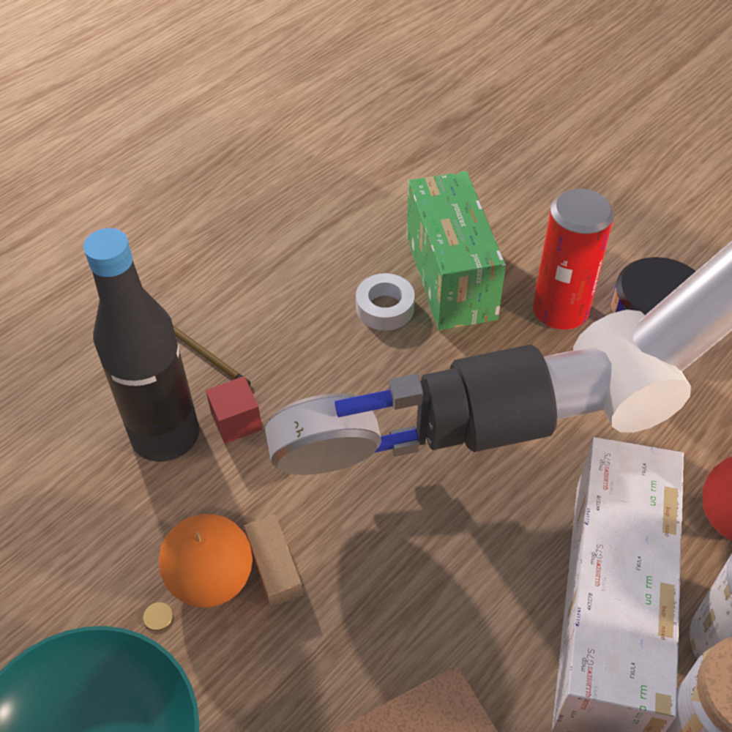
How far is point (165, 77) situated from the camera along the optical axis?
116.0 centimetres

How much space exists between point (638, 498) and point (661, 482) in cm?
2.3

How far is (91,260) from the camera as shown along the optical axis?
0.67 meters

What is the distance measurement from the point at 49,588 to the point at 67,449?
0.422 feet

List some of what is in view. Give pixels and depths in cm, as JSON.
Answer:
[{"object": "box", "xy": [622, 593], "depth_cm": 67.6}]

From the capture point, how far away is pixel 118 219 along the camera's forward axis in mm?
1015

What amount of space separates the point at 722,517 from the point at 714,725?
7.90 inches

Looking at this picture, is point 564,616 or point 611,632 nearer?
point 611,632

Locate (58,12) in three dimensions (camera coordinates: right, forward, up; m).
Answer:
(-0.388, 1.245, 0.446)

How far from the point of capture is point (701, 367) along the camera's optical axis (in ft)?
2.92

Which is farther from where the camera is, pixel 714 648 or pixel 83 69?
pixel 83 69

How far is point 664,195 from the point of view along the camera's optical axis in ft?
3.37

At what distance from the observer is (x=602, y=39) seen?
1196mm

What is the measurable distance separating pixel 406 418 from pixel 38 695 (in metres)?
0.36

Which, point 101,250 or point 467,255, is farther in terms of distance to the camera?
point 467,255

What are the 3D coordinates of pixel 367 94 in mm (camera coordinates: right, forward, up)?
(2, 1137, 314)

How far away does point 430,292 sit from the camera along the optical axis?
92.5 centimetres

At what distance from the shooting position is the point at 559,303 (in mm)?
885
